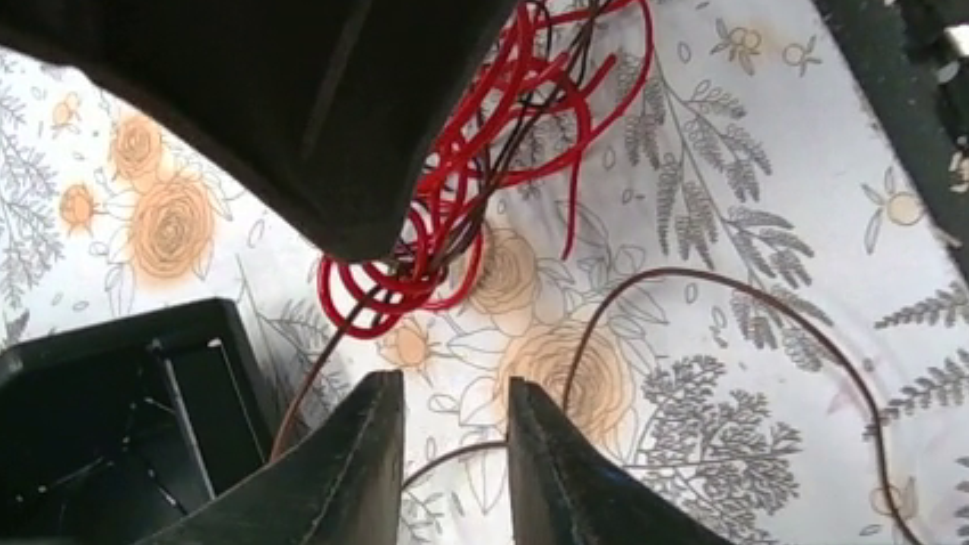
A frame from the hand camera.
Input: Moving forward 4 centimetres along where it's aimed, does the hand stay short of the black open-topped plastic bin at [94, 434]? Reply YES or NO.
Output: YES
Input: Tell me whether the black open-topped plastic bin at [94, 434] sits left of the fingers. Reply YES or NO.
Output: YES
